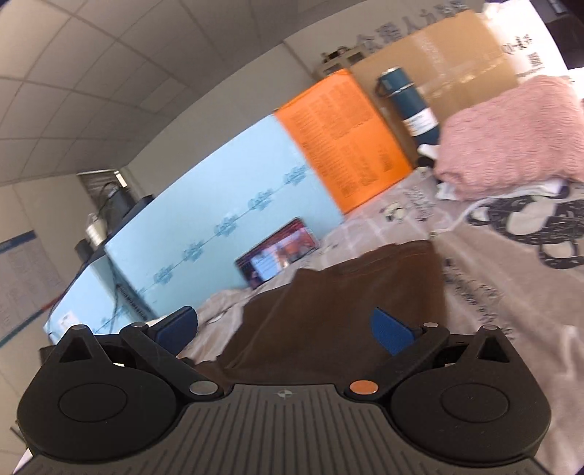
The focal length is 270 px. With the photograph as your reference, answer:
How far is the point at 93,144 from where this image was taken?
267.2cm

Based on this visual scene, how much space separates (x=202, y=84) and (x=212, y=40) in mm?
1008

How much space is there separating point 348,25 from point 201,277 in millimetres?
4554

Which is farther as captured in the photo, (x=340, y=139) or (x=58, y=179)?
(x=58, y=179)

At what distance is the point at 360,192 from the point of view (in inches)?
23.55

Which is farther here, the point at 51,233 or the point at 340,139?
the point at 51,233

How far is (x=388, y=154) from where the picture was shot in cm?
55.6

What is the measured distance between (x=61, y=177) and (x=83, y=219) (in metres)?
0.69

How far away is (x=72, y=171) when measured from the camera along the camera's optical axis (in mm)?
2770

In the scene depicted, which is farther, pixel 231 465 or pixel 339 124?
pixel 339 124

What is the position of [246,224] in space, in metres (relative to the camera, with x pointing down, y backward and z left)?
(-0.038, -0.548, 0.073)

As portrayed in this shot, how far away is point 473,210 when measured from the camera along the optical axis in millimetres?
258

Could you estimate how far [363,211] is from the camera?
1.733 feet

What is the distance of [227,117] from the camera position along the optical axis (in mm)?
3832

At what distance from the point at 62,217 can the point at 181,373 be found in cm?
341.4

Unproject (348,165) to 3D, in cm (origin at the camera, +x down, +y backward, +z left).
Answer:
(-17.3, -58.3, -14.7)

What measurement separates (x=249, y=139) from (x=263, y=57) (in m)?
4.01

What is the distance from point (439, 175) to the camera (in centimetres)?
29.4

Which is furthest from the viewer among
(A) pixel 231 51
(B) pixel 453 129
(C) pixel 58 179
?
(A) pixel 231 51

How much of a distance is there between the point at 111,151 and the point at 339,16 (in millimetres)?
4074

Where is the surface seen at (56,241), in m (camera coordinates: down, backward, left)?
(-0.019, -2.162, 2.407)

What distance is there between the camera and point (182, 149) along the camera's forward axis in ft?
13.03

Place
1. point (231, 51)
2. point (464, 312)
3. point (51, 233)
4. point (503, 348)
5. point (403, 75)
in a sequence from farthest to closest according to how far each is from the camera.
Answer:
1. point (231, 51)
2. point (51, 233)
3. point (403, 75)
4. point (464, 312)
5. point (503, 348)
